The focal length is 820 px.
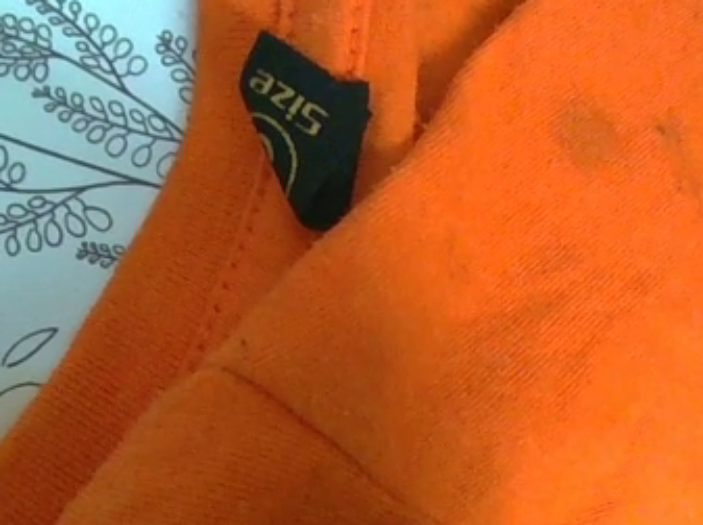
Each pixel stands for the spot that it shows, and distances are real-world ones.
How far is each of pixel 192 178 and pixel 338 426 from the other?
3.5cm

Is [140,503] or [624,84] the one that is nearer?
[140,503]

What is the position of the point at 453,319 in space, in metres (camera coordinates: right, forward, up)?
(0.012, 0.098, -0.007)

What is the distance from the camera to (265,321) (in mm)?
84

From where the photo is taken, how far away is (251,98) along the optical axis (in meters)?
0.096

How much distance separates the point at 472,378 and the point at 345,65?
0.040m

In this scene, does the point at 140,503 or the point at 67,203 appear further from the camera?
the point at 67,203

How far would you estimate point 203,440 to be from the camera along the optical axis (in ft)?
0.262

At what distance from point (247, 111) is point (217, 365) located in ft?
0.106

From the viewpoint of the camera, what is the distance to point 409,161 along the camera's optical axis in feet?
0.314

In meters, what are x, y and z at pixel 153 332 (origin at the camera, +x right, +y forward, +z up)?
(-0.023, 0.095, -0.008)

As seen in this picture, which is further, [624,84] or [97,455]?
[624,84]

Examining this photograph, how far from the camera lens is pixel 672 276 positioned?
0.114m

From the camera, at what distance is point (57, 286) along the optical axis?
96mm

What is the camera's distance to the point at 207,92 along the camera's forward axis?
0.101 metres

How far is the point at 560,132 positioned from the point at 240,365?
0.181 ft

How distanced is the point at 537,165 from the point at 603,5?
27 mm

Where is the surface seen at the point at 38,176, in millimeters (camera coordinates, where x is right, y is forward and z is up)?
(-37, 96, 10)

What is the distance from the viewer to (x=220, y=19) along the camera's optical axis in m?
0.101

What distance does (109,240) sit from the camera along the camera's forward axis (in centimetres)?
9.8

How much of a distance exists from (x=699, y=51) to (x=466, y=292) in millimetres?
56
